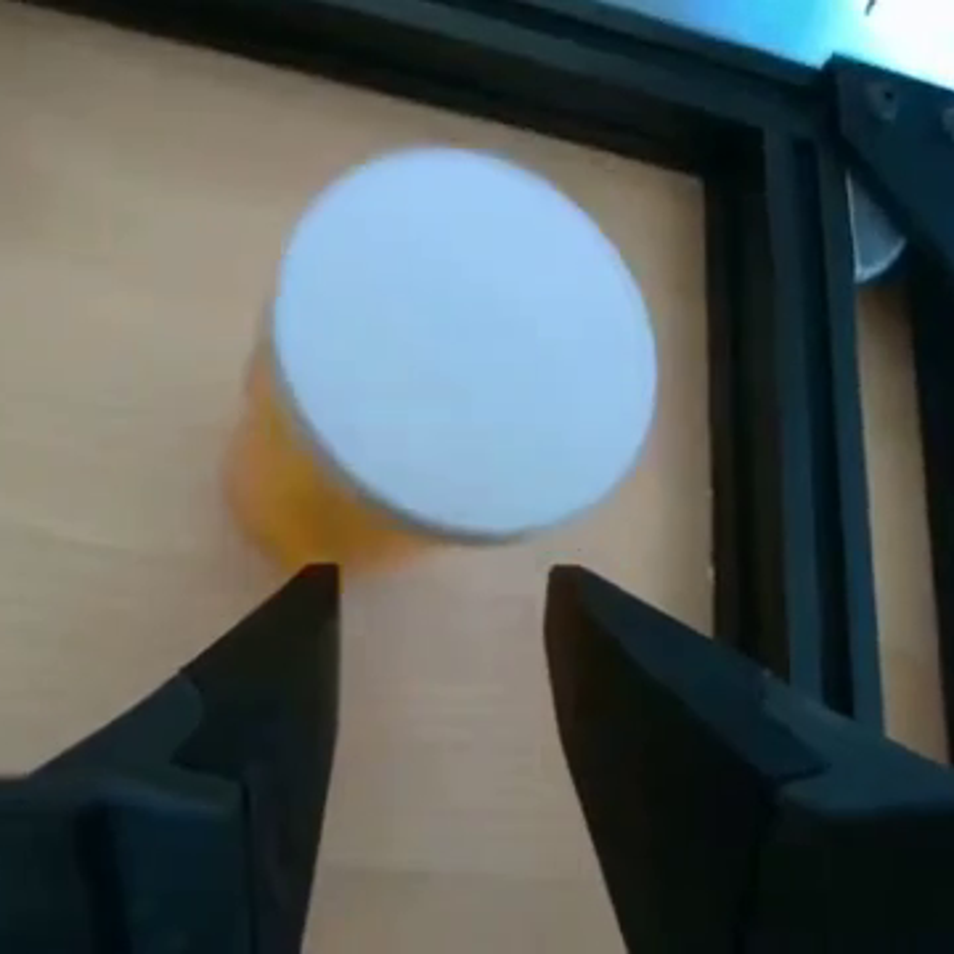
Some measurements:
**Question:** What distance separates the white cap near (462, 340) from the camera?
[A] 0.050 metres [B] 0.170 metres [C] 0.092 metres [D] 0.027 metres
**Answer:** [C] 0.092 metres

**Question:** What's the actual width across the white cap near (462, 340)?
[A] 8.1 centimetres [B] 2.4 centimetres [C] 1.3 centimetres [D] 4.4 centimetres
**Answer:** [D] 4.4 centimetres

